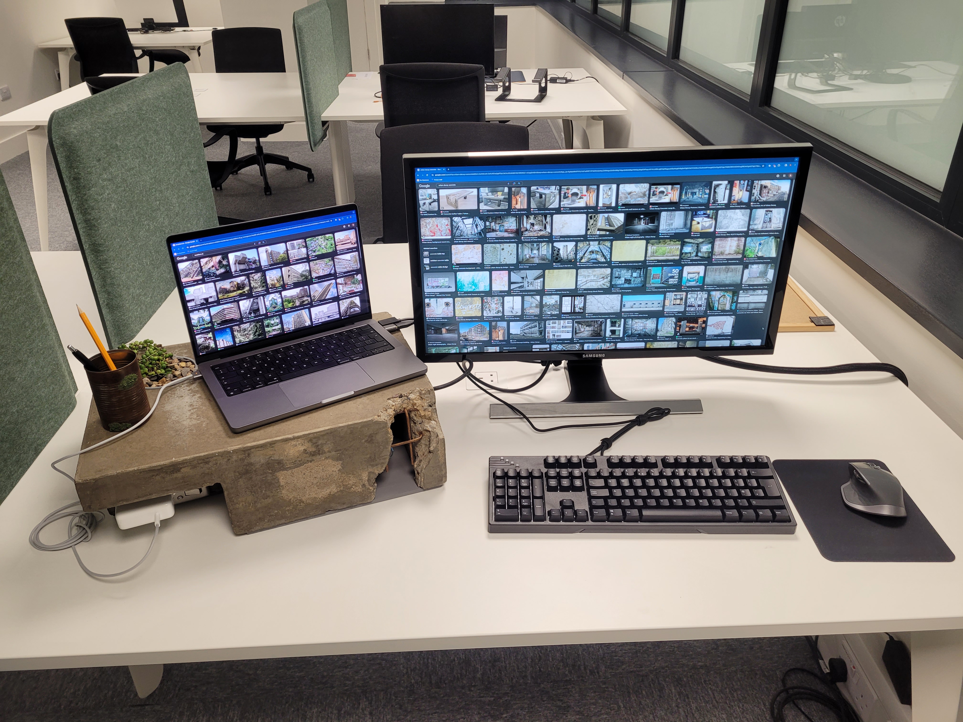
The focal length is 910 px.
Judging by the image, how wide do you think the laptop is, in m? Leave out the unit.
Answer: 0.36
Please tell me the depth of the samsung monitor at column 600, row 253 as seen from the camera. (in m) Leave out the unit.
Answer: 1.39
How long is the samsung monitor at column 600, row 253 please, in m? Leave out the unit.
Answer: 0.58
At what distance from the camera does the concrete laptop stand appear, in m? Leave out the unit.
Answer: 1.22
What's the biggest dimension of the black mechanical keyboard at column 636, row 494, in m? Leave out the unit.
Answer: 0.41
